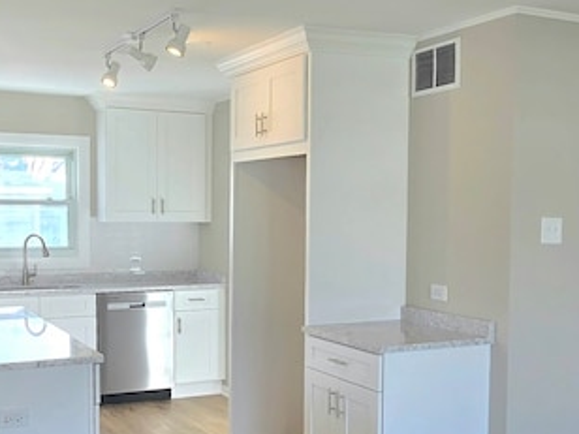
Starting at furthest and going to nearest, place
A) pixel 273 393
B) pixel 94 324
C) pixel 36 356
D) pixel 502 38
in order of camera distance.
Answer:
pixel 94 324 → pixel 273 393 → pixel 502 38 → pixel 36 356

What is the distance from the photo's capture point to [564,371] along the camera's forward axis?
3.84 metres

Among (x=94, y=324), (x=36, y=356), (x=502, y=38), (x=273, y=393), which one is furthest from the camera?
(x=94, y=324)

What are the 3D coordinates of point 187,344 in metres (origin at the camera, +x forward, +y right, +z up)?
(6.39, -0.81, -1.01)

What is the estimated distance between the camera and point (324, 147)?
423 cm

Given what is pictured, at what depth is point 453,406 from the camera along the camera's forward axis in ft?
12.2

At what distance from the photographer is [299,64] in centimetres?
429

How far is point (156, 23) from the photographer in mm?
4004

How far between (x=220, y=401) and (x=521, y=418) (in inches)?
122

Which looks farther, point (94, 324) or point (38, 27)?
point (94, 324)

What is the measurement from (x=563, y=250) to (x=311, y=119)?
141cm

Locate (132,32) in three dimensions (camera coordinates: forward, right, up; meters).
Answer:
(4.24, -0.80, 0.93)

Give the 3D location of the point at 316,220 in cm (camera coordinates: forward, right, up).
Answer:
(423, 14, -2)

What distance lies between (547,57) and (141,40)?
2.01m

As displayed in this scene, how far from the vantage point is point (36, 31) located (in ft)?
14.0

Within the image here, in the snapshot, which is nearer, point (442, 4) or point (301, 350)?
point (442, 4)

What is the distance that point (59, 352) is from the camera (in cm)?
323

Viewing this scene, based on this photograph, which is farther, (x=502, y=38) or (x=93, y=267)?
(x=93, y=267)

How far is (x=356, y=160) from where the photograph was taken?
430 cm

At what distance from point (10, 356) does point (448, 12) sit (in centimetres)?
242

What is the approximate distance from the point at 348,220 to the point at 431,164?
0.52 meters

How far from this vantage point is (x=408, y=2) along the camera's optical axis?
3627mm

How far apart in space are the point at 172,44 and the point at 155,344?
3153 millimetres
